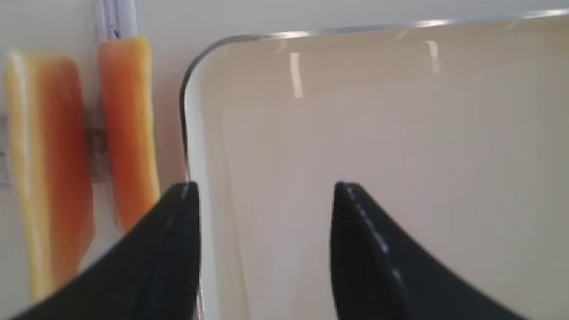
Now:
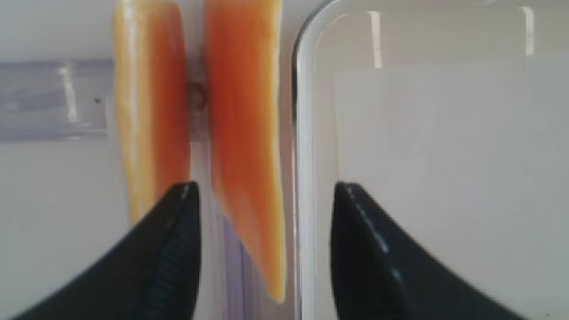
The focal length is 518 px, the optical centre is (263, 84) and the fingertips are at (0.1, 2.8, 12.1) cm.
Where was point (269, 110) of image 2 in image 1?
[146, 145]
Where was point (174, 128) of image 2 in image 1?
[71, 172]
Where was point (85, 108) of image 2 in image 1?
out of view
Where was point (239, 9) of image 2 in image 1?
[120, 61]
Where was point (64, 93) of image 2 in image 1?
out of view
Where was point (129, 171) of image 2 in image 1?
[27, 216]
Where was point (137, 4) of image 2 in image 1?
[27, 61]
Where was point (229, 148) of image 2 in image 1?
[120, 184]
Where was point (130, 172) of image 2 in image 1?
[27, 217]
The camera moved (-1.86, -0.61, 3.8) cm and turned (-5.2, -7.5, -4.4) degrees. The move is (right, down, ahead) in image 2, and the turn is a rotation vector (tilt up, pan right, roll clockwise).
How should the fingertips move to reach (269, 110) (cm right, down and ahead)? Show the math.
In image 1: (146, 145)
Lens distortion: small
With the camera's turn undone = (146, 145) rotated by (5.2, 7.5, 4.4) degrees = (214, 91)
Disparity in x = 214 - 269 = -55 px
Pixels from centre = 214 - 263 = -49 px
Depth = (focal length * move right - pixels from centre * move ahead) / disparity = (518 * (-1.86) - (-49) * 3.8) / (-55) = (-963.48 - (-186.2)) / (-55) = -777.28 / (-55) = 14.1 cm
Right of the camera = (x - centre x) * depth / focal length = (269 - 263) * 14.1 / 518 = 0.2 cm
Down from the camera = (y - centre y) * depth / focal length = (110 - 84) * 14.1 / 518 = 0.7 cm
Offset = (right, down, depth) - fingertips = (0.2, 0.7, 14.1) - (0.1, 2.8, 12.1) = (0.1, -2.1, 2.0) cm
Would the fingertips close on that exact spot? no
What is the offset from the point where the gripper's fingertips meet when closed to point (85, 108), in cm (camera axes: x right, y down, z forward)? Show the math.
In image 1: out of view, so can't triangulate
Depth ≈ 22.6 cm
Right of the camera = (x - centre x) * depth / focal length = (85 - 263) * 22.6 / 518 = -7.8 cm
Down from the camera = (y - centre y) * depth / focal length = (108 - 84) * 22.6 / 518 = 1.0 cm
Offset = (right, down, depth) - fingertips = (-7.8, 1.0, 22.6) - (0.1, 2.8, 12.1) = (-7.9, -1.8, 10.5) cm
Would the fingertips close on that exact spot? no
